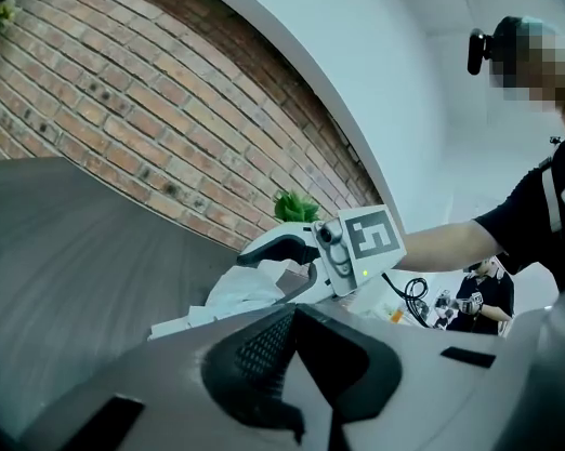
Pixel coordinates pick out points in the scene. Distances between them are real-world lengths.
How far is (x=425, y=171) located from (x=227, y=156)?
4.973 feet

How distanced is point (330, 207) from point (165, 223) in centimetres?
71.2

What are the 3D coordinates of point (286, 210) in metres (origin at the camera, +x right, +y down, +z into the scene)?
(0.010, -0.040, 0.430)

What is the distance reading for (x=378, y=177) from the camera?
77.7 cm

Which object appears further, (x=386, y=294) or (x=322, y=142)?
(x=386, y=294)

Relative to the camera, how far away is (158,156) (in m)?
0.41

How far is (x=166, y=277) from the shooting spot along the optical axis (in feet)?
0.85

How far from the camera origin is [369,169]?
76.1 centimetres

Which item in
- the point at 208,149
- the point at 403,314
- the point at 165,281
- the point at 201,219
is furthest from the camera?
the point at 403,314

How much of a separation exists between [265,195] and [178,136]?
356mm

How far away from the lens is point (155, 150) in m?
0.40

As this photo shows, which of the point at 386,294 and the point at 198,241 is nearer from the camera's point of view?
the point at 198,241

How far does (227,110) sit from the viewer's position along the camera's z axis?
0.46m

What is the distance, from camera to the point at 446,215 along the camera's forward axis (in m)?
1.07

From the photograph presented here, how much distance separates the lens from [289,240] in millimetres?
219

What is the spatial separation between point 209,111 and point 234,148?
143 mm

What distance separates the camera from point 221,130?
470 mm

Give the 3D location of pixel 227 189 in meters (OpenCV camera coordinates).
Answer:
(-0.188, -0.122, 0.545)

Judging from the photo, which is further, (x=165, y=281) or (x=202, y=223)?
(x=202, y=223)

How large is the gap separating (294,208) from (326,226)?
0.822 feet

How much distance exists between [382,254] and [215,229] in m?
0.54

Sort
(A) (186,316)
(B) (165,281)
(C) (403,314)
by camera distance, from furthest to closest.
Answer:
(C) (403,314)
(B) (165,281)
(A) (186,316)

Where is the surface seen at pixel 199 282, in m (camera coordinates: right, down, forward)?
(-0.172, 0.117, 0.312)
